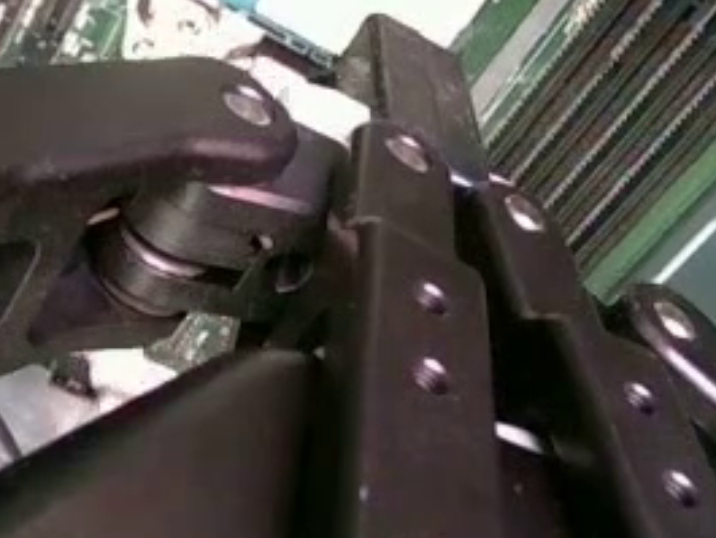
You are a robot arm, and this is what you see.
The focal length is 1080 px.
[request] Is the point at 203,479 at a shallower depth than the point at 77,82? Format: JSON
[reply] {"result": true}
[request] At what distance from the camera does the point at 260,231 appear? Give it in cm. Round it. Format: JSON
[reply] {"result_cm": 11}
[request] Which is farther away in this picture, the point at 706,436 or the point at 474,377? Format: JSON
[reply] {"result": "point at 706,436"}
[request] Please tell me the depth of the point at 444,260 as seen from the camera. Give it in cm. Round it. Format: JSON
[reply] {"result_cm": 10}
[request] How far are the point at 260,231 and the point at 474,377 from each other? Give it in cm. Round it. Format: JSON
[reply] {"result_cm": 3}
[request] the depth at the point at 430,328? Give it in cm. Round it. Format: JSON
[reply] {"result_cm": 9}
